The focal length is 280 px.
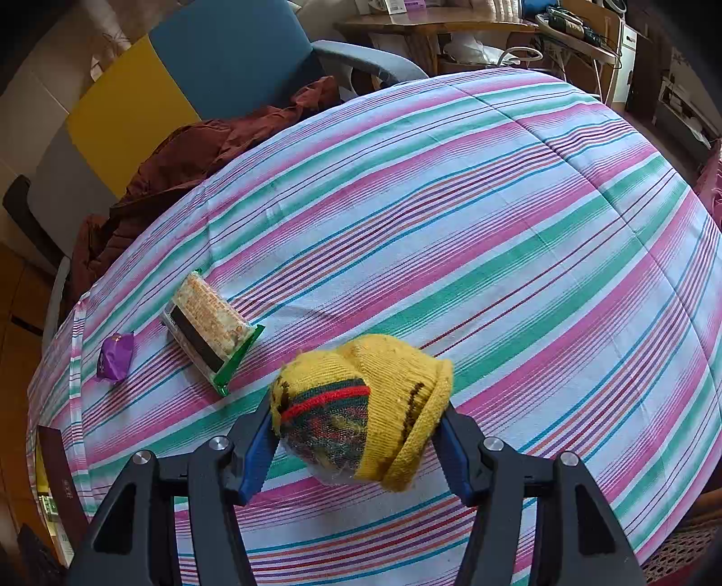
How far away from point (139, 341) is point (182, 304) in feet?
0.31

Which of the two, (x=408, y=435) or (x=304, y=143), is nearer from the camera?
(x=408, y=435)

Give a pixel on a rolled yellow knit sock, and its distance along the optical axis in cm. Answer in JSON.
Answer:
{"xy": [365, 405], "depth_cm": 9.2}

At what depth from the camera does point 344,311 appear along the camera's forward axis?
0.563ft

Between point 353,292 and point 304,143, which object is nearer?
point 353,292

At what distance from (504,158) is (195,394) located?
0.32m

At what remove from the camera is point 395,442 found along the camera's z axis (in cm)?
9.0

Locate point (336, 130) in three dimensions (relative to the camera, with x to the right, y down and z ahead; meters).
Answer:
(-0.020, -0.200, 0.250)

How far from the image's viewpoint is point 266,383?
0.553ft

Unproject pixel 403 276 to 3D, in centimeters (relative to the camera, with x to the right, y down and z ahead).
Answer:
(3.0, -2.4, 17.0)

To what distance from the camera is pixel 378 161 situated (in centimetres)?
21.3

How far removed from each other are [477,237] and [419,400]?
12.3cm

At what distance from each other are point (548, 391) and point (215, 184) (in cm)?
37.2

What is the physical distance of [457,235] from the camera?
17.0cm

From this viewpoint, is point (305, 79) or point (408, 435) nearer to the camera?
point (408, 435)

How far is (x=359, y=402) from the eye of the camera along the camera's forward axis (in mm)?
92

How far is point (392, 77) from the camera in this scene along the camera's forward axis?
331mm

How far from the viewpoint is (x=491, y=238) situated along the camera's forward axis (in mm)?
162
